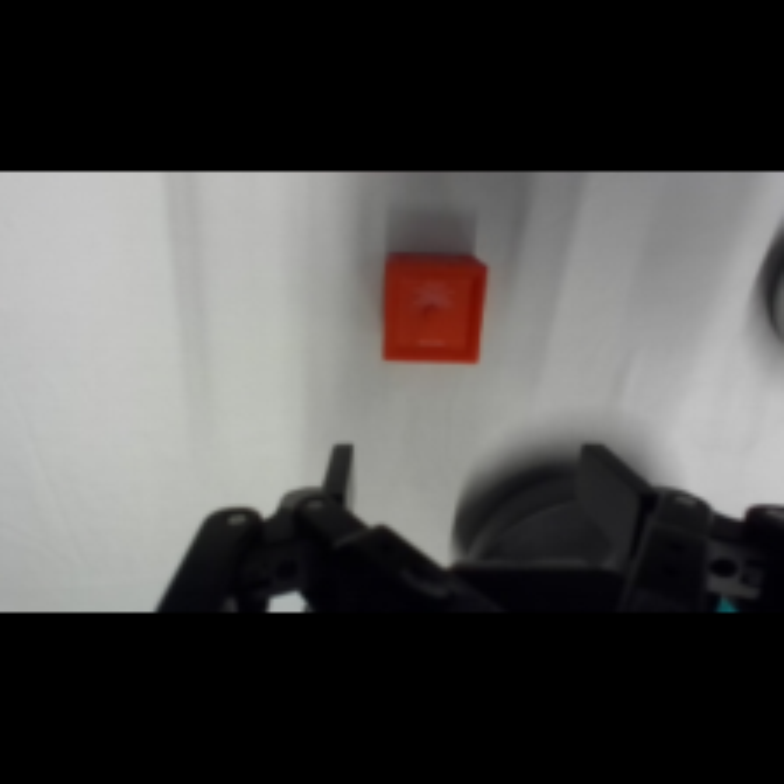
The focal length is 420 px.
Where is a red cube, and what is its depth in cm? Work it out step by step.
Position in the image: (432, 309)
Edges: (388, 306), (482, 310)
Size in pixels = √((482 − 388)² + (310 − 306)²) = 94 px
Actual size ≈ 5.2 cm
Depth = focal length × actual size / size in pixels = 420 × 5.2 / 94 = 23.2 cm
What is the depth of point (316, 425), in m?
0.320
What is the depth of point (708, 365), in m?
0.290
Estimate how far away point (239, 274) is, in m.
0.280
